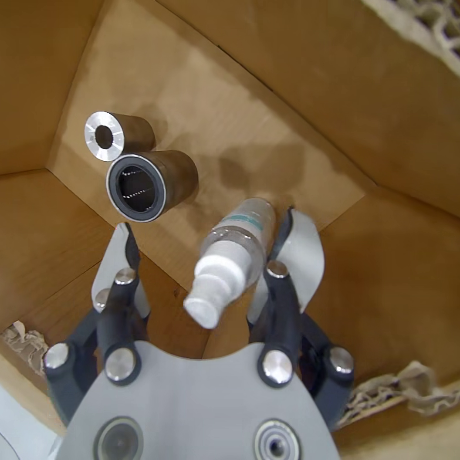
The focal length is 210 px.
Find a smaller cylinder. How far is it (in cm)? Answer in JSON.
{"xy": [118, 133], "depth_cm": 16.1}
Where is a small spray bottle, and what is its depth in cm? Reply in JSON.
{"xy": [237, 253], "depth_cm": 9.2}
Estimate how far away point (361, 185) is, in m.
0.167
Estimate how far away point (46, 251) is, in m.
0.188
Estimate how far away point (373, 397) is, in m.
0.066
